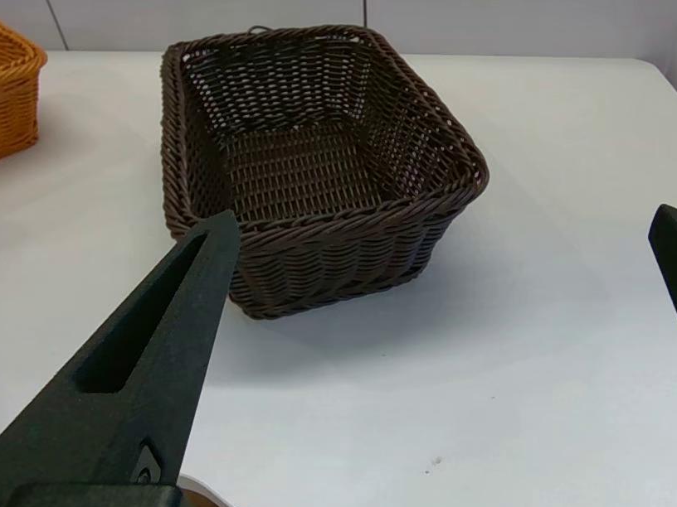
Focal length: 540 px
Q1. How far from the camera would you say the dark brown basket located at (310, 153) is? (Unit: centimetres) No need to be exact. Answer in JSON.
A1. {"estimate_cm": 52}

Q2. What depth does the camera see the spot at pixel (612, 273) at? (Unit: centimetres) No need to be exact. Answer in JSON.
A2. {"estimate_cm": 38}

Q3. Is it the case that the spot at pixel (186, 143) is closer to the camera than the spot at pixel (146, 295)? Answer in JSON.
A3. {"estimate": false}

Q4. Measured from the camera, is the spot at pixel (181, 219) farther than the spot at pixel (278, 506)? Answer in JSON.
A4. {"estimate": true}

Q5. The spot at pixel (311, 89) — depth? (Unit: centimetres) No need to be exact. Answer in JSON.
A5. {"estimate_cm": 55}

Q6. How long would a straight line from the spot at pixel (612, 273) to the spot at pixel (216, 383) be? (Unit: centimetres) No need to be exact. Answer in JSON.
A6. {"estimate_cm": 29}

